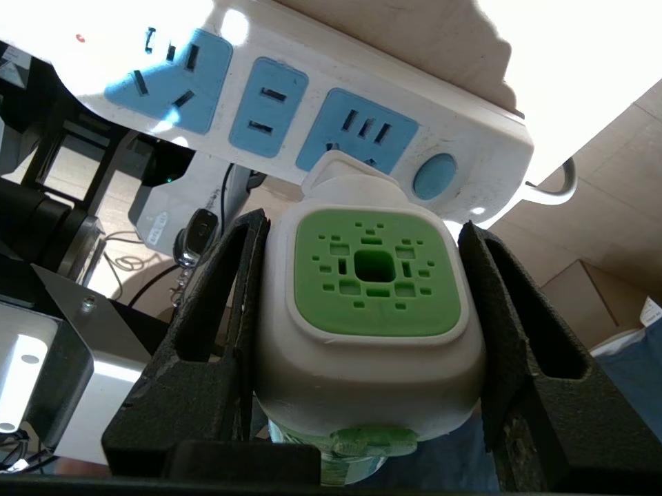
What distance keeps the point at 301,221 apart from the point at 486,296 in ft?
0.151

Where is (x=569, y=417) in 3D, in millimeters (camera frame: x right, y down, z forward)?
(39, 28, 73)

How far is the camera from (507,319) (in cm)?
9.2

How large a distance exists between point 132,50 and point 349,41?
7.3 cm

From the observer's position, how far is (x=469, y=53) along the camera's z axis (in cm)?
17.0

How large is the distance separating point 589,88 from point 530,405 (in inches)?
5.92

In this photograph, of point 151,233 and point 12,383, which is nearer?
point 12,383

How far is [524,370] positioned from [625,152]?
1196mm

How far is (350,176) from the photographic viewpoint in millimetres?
130

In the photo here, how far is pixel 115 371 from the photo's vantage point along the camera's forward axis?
0.308 m

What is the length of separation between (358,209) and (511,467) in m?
0.064

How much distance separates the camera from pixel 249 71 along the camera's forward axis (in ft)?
0.483

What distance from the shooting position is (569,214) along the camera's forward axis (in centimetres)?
114.8

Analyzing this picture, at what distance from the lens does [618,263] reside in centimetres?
125.1

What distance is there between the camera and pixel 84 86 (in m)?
0.150

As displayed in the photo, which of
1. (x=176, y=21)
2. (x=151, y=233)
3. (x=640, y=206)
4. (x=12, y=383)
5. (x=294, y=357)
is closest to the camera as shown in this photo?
(x=294, y=357)

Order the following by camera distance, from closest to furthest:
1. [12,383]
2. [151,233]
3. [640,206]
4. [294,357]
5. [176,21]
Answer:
[294,357] < [176,21] < [12,383] < [151,233] < [640,206]

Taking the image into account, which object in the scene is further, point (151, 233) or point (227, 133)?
point (151, 233)

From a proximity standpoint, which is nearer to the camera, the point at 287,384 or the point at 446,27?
the point at 287,384

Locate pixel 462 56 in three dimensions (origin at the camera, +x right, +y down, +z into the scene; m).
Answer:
(0.050, -0.073, 0.171)

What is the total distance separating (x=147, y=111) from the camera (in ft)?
0.507

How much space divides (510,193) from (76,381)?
30.8 cm

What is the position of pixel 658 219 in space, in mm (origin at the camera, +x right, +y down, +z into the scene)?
(853, -75, 1161)
